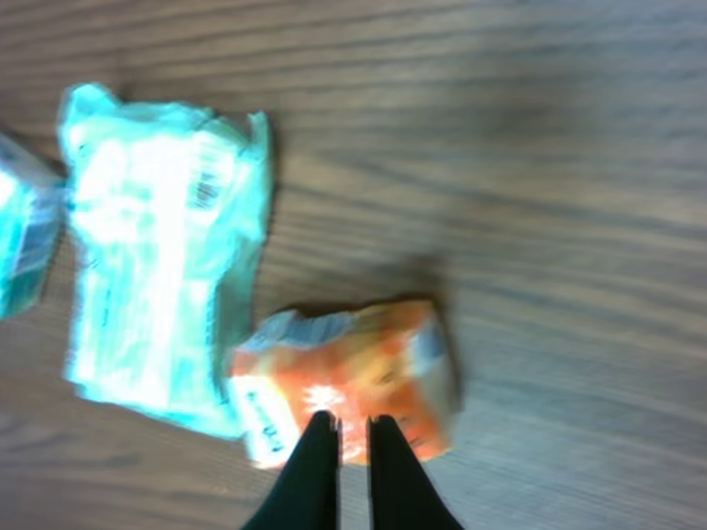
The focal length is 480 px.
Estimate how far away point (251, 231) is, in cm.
16.9
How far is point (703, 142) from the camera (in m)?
0.131
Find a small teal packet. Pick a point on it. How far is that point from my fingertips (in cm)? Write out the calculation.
Where the fingertips would meet: pixel (366, 438), depth ≈ 9.5 cm
Small teal packet: pixel (170, 167), depth ≈ 15.9 cm
Forward = object depth - fingertip depth = 15.9 - 9.5 = 6.4 cm
Right of the fingertips ≈ -6.5 cm
Down from the fingertips ≈ -6.7 cm
Straight-line distance = √(forward² + right² + down²) = √(6.4² + (-6.5)² + (-6.7)²) = 11.3 cm
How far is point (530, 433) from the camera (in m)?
0.172
